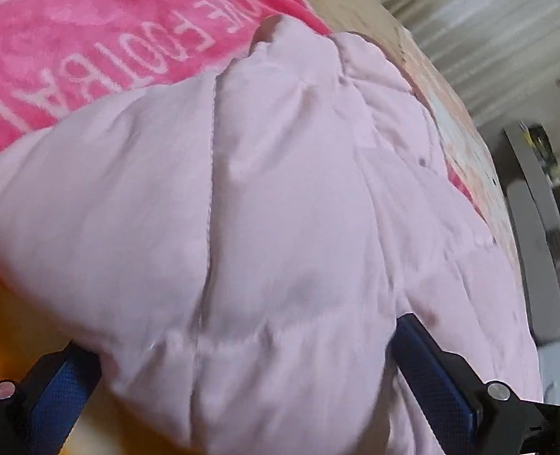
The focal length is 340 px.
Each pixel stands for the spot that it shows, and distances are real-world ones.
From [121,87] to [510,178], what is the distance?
2.700m

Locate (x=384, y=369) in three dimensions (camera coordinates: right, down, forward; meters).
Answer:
(0.035, 0.046, 0.100)

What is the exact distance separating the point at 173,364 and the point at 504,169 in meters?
2.908

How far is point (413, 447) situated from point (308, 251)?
0.078 m

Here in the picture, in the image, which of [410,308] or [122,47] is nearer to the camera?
[410,308]

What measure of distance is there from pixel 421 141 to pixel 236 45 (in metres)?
0.192

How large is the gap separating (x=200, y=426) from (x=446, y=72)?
2753 millimetres

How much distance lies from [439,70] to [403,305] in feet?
8.745

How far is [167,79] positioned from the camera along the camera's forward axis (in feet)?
0.724

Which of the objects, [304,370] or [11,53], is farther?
[11,53]

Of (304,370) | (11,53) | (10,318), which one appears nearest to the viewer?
(304,370)

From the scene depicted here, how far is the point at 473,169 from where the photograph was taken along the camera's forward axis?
852 mm

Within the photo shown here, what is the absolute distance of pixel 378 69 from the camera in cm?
22.5

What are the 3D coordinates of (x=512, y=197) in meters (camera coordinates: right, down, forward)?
(1.551, -0.194, 1.870)

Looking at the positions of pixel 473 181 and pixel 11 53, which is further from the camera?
pixel 473 181

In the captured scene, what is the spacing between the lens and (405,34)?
1.135m

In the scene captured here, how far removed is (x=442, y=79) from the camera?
1260 mm

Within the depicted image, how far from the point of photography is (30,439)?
50 millimetres

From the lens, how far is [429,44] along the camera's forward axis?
2051mm

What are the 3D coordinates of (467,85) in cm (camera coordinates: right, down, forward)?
(146.4, -107.3, 217.2)

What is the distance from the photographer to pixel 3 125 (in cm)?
12.9

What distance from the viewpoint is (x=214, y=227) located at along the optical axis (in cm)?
7.8

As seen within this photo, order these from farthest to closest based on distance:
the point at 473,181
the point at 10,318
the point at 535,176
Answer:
the point at 535,176, the point at 473,181, the point at 10,318
